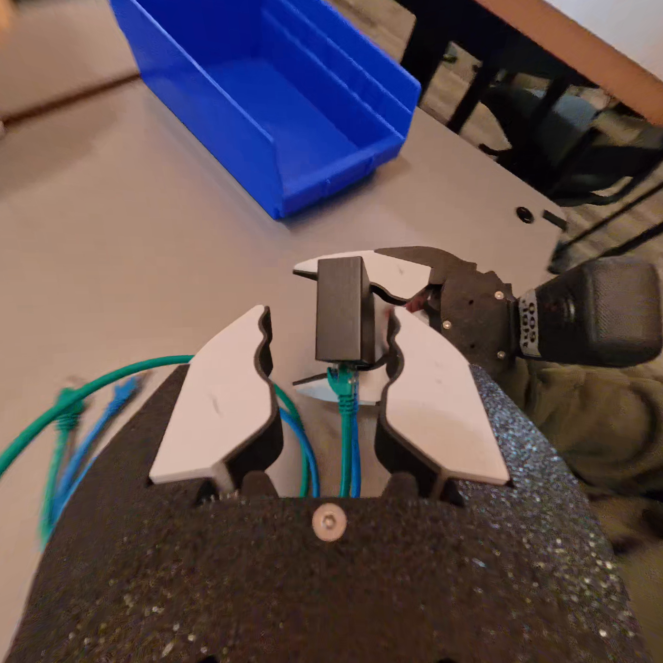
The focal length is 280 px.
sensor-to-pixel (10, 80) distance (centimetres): 31.1
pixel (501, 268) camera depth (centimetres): 38.4
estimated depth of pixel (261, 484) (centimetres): 5.8
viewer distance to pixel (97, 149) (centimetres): 30.5
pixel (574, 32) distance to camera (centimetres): 35.0
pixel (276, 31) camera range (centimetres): 39.0
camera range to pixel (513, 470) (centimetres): 6.1
